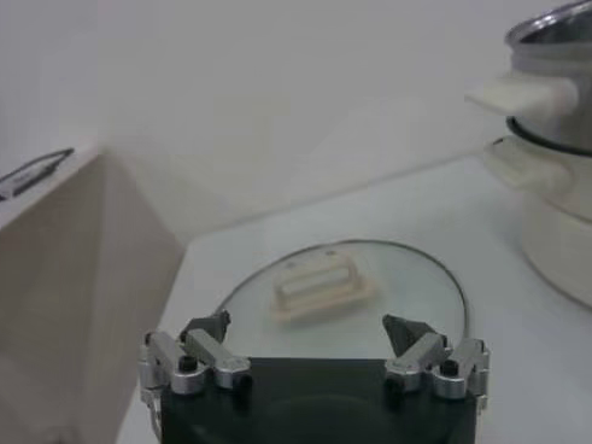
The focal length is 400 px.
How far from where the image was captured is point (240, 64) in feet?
1.888

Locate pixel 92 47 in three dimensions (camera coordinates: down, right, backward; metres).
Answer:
(-0.247, -0.289, -0.556)

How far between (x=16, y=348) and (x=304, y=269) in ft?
2.397

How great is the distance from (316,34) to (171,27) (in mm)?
203

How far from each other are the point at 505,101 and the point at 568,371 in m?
0.205

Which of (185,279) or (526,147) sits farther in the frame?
(185,279)

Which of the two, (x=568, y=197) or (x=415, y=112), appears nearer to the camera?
(x=568, y=197)

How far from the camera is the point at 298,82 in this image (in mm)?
592

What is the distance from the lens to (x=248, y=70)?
1.905 ft

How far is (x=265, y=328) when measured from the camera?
0.431m

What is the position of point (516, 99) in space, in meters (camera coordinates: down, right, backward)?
(-0.084, 0.152, -0.274)

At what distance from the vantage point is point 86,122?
0.603 metres

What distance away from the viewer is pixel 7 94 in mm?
577

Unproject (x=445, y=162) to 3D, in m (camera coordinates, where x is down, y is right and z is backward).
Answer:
(-0.097, 0.244, -0.650)

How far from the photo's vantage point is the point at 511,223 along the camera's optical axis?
1.527 ft

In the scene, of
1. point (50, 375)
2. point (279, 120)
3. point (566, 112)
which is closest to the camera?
point (566, 112)

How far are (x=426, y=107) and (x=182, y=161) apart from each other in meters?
0.394

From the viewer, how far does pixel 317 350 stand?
383 millimetres

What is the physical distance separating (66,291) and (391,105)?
671 millimetres

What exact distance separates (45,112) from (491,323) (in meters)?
0.656

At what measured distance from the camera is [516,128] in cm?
33.9

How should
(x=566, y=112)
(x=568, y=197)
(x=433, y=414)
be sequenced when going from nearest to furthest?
1. (x=433, y=414)
2. (x=566, y=112)
3. (x=568, y=197)

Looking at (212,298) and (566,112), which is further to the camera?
(212,298)
